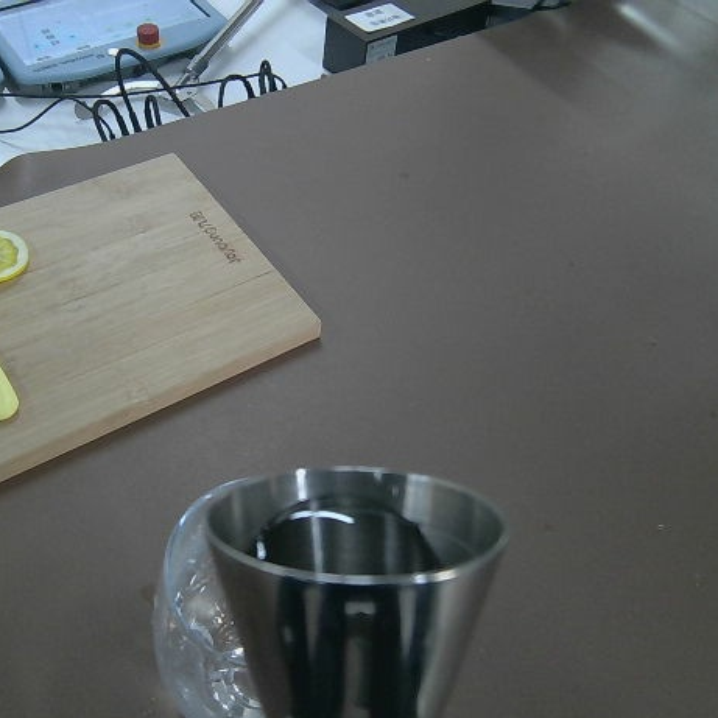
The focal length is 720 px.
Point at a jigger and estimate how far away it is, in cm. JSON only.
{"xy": [380, 591], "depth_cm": 18.8}
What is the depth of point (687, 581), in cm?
43.0
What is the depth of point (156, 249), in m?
0.567
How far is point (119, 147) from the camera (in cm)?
67.8
